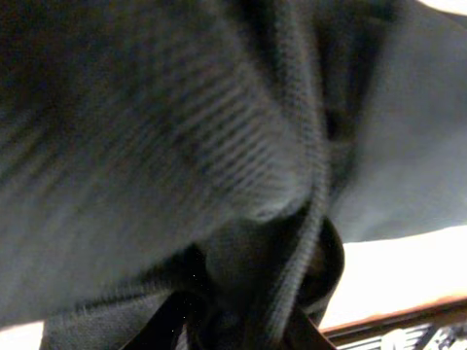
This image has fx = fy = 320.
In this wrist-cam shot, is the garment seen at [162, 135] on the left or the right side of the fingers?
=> Left.
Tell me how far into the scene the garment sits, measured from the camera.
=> 6.9 cm.
